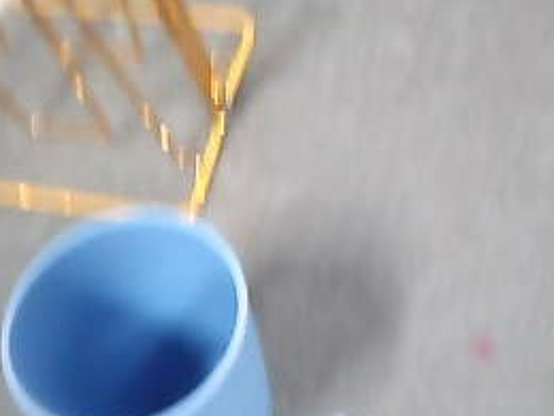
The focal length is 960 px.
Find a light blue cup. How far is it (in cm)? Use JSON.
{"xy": [131, 344], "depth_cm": 39.1}
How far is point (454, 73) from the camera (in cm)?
47.7
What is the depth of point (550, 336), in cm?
40.9
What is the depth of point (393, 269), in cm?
43.3
